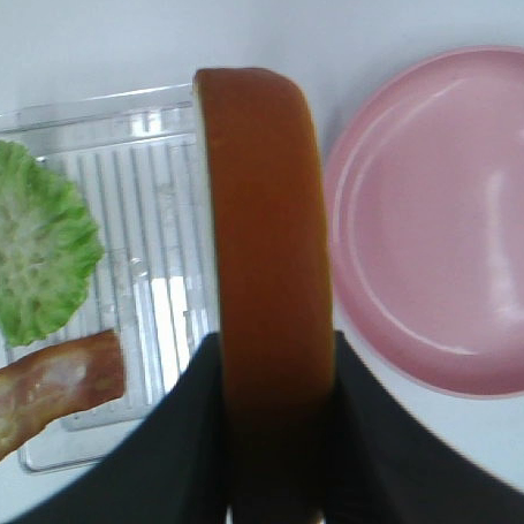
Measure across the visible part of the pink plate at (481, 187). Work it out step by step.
Physical size: about 20.6 cm
Edges: (482, 48), (482, 394)
Size in pixels = 394 - 48 = 346 px
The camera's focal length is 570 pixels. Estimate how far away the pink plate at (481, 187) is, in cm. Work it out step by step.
Depth = focal length * physical size / size in pixels = 570 * 20.6 / 346 = 33.9 cm
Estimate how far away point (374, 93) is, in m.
0.34
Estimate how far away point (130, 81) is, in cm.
36.4
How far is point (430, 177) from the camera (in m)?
0.36
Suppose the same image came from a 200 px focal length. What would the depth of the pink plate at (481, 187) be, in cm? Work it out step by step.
Depth = focal length * physical size / size in pixels = 200 * 20.6 / 346 = 11.9 cm
